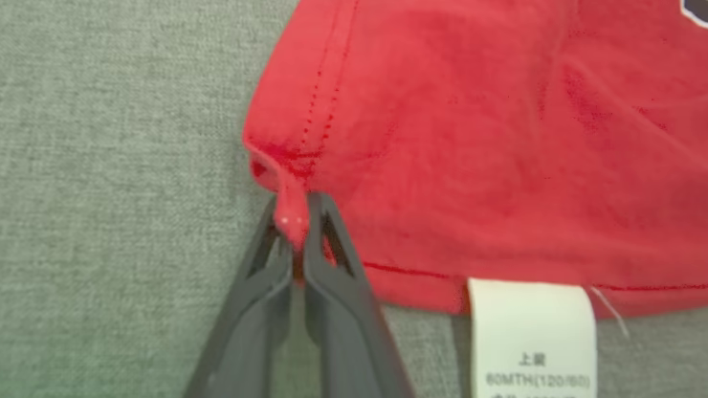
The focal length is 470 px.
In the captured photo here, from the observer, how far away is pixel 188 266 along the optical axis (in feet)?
0.29

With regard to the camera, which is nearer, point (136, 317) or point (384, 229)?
point (136, 317)

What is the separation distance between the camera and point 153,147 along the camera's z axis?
98 millimetres

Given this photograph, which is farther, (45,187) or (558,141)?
(558,141)

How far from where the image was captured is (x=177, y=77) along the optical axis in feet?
0.36

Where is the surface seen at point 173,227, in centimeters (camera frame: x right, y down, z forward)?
(-3.6, 0.6, 9.1)

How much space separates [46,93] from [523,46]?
0.12m

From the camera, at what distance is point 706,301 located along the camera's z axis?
0.394 feet

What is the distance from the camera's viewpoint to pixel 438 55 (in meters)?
0.11

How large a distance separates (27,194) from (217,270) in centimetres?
4.2

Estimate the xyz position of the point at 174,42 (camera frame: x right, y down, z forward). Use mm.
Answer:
(-47, -41, 116)

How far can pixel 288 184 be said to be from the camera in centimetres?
9.6

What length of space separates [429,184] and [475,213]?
1.2 cm

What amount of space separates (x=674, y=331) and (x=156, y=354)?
109 millimetres

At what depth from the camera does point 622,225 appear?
0.12 metres

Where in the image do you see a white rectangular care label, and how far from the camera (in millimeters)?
(532, 362), 96 millimeters

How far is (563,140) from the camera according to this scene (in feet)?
0.43

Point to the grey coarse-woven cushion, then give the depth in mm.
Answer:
(13, 165), 88 mm

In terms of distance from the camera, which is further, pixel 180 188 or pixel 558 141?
pixel 558 141
